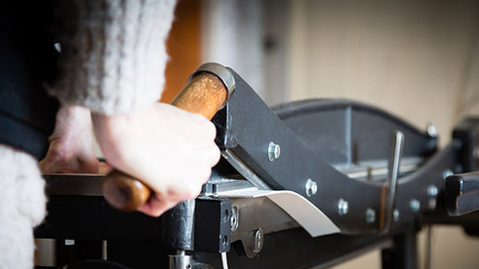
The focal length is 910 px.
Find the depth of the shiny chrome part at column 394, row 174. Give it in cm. Roughly 104.0 cm.
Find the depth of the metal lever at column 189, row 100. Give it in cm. Roughly 66.0 cm.
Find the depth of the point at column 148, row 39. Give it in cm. Roughly 56.7 cm.
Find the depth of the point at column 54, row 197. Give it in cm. Roughly 72.5 cm.
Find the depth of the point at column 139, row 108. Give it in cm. Roughly 57.2 cm.
